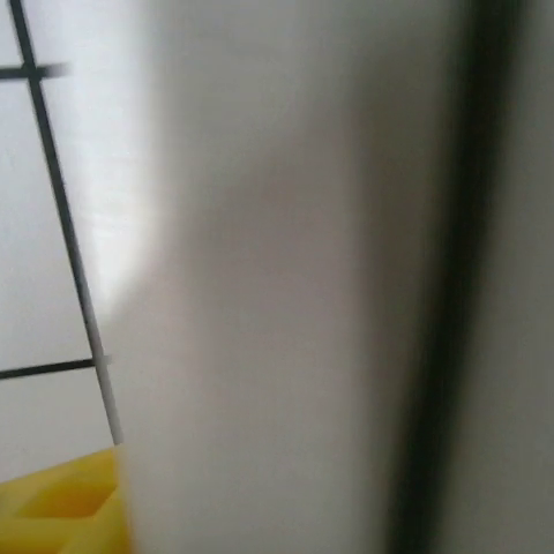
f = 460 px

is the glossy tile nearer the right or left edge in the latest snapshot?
Left
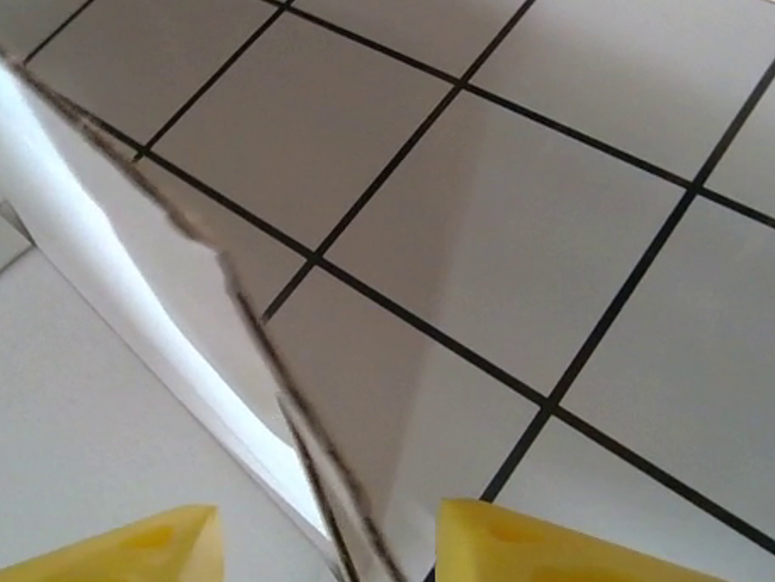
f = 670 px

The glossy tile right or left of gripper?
Right
